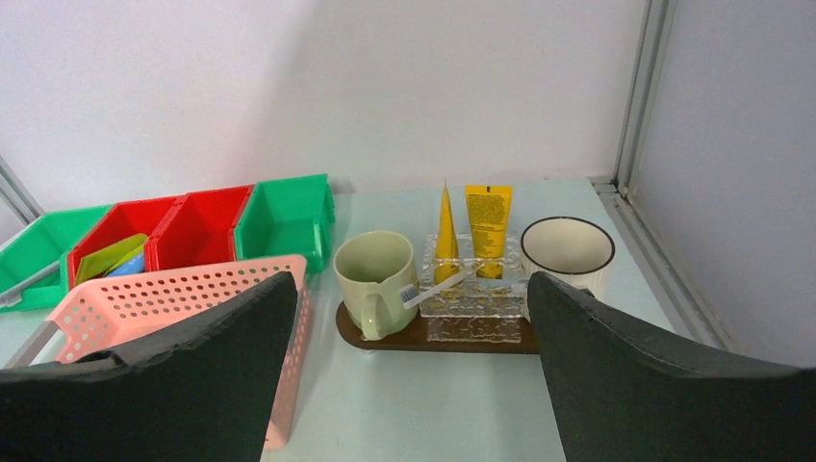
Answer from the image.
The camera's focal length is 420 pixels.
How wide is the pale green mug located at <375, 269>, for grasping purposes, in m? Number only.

0.077

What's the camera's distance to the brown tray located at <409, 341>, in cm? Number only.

45.7

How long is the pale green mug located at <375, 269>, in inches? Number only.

4.5

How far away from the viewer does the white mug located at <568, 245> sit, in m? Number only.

0.445

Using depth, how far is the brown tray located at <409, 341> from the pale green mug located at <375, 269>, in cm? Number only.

9.2

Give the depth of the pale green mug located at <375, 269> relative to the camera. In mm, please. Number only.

488

